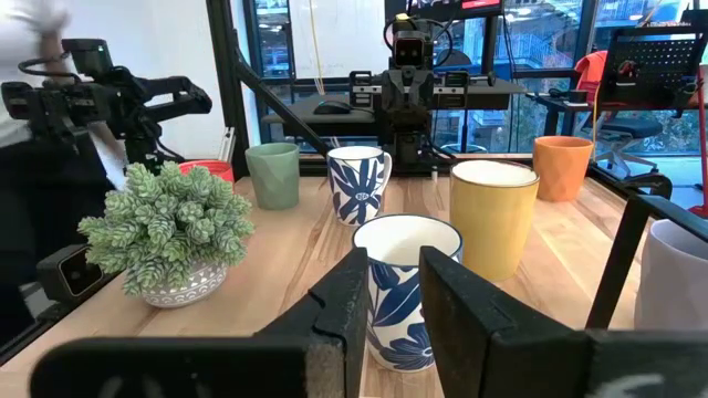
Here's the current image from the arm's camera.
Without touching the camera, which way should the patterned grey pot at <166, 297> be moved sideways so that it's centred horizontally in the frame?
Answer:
Right
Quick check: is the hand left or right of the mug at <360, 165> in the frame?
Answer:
Right
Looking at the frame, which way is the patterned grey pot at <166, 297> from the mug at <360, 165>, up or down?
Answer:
Down
